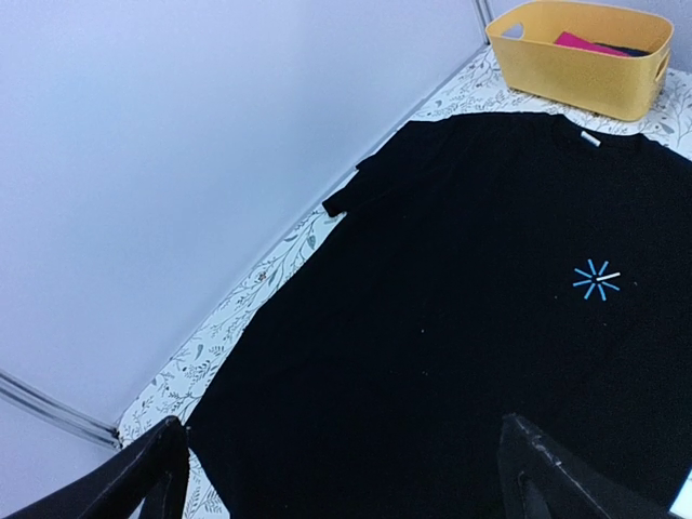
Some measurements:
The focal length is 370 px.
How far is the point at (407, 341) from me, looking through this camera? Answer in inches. Depth: 15.0 in.
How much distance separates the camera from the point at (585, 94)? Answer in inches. Around 17.3 in.
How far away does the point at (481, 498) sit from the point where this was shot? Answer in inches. 9.9 in.
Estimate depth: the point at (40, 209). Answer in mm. The depth is 361 mm.
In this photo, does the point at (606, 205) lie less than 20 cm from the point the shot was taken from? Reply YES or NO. NO.
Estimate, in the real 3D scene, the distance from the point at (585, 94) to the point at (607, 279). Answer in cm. 31.2 cm
